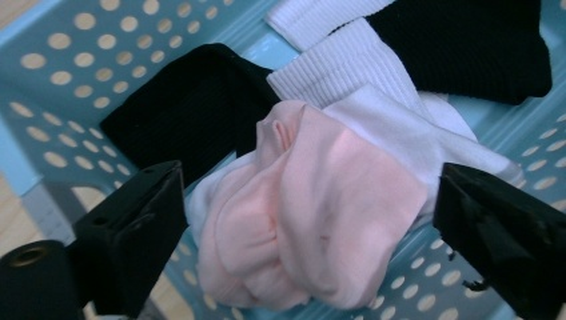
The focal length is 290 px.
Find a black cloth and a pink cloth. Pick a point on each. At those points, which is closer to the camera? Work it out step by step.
Black cloth: pixel (186, 119), depth ≈ 18.9 cm
Pink cloth: pixel (315, 207), depth ≈ 14.2 cm
Depths: 14.2 < 18.9
Closer to the camera: pink cloth
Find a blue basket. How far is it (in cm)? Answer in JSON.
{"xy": [86, 50], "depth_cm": 14.8}
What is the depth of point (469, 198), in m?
0.076
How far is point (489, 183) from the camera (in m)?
0.076
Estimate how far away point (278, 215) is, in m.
0.144
